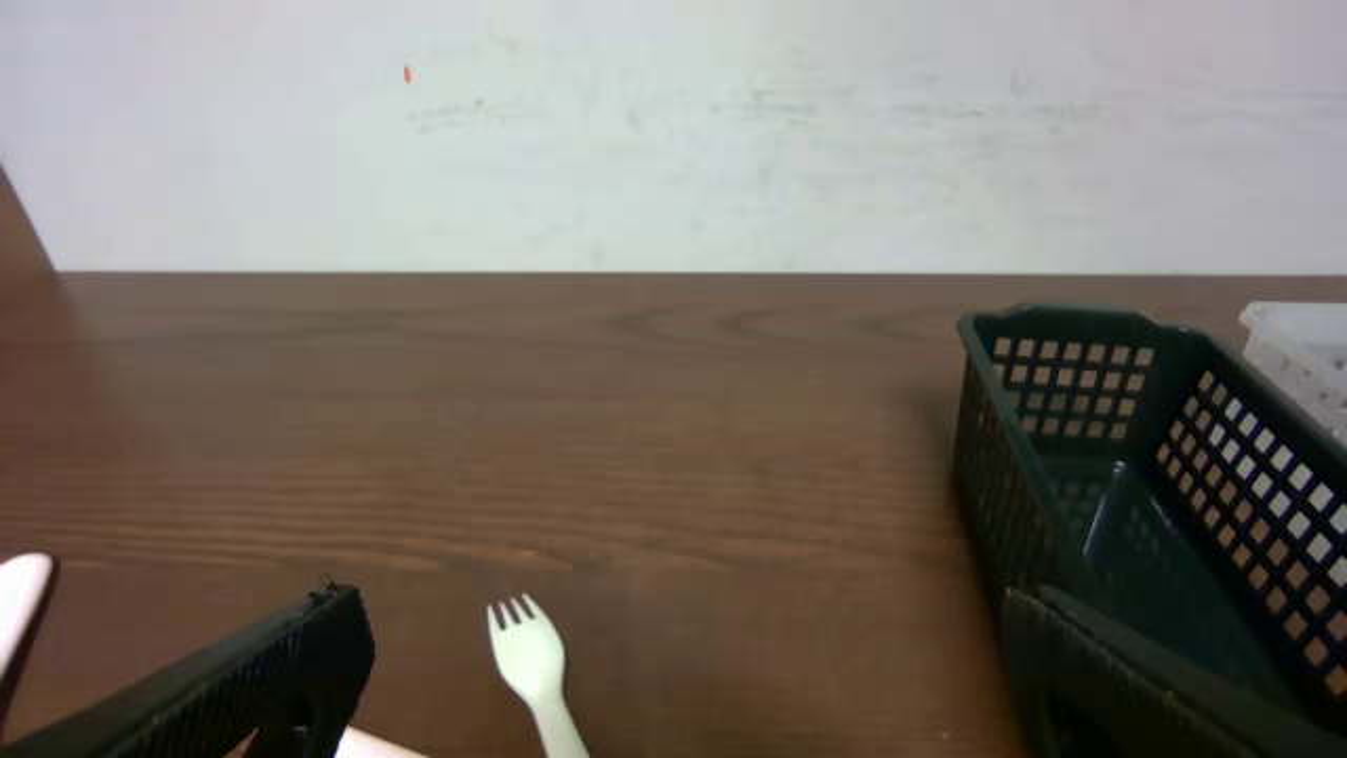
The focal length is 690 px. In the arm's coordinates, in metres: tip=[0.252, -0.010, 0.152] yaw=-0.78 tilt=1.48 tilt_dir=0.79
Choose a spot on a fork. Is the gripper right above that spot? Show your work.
Fork: pixel (535, 672)
Where the gripper would land: below the image
Error right in the image ≈ -0.054 m
Error up in the image ≈ 0.104 m
Image right, in the arm's axes = (cos(yaw), sin(yaw)) = (cos(-0.78), sin(-0.78)) = (0.711, -0.703)
Image up, in the arm's axes = (-sin(yaw), cos(yaw)) = (0.703, 0.711)
Move = error right × image right + error up × image up = -0.054 × (0.711, -0.703) + 0.104 × (0.703, 0.711) = (0.035, 0.112) m
Goal = tip + move = (0.252, -0.010) + (0.035, 0.112) = (0.287, 0.102) m
Length of the move = √(0.035² + 0.112²) = 0.117 m
Lined up (within 0.02 m)? 0.117 ≥ 0.02, so no
